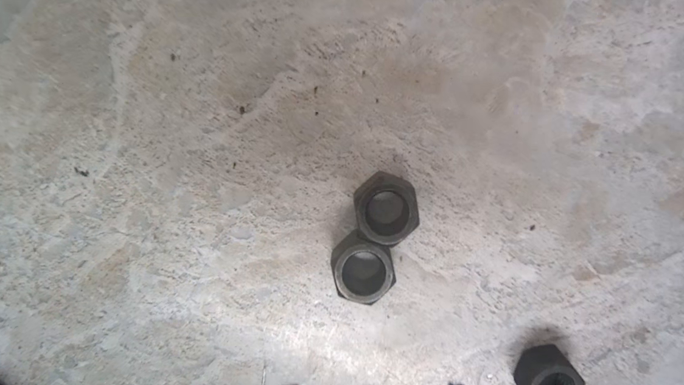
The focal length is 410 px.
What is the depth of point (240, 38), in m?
0.13
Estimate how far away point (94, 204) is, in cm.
14.0
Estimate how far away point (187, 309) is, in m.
0.15
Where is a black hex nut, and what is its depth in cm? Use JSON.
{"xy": [386, 195], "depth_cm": 13.9}
